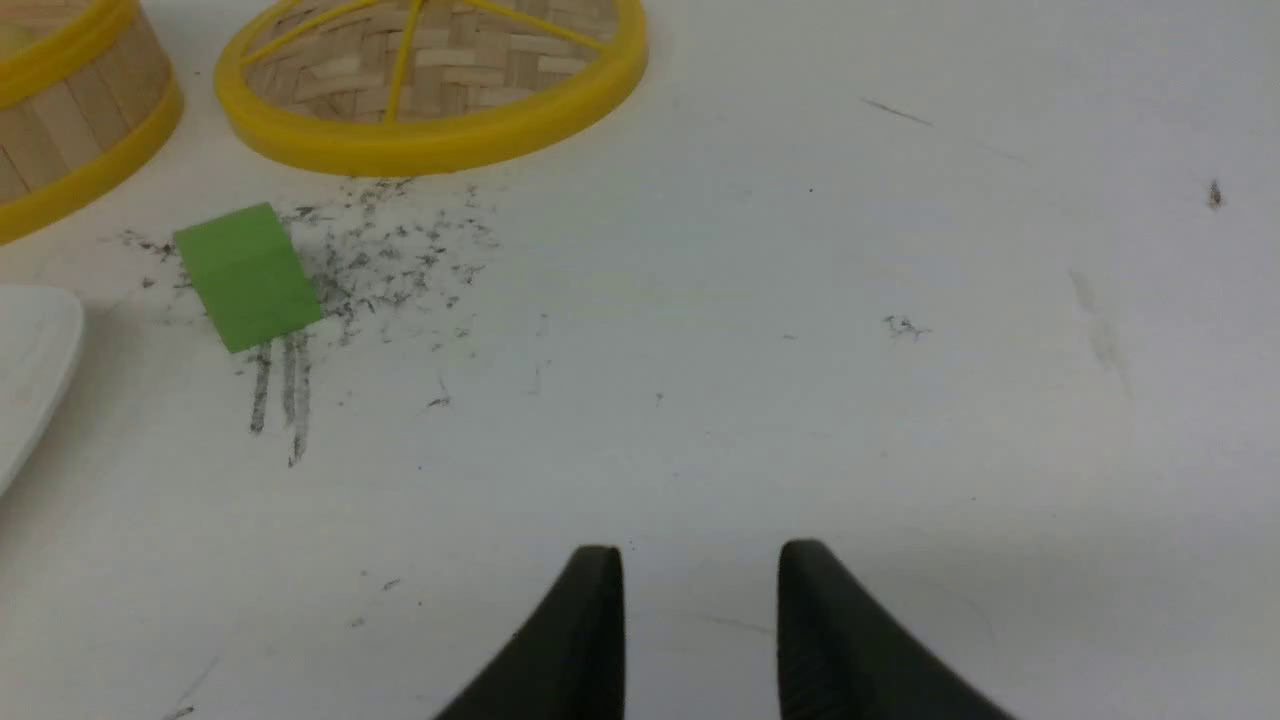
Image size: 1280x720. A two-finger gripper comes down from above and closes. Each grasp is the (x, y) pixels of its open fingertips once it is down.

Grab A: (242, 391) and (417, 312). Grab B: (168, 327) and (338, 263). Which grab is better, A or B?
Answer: B

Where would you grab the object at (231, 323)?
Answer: [[177, 324], [332, 268]]

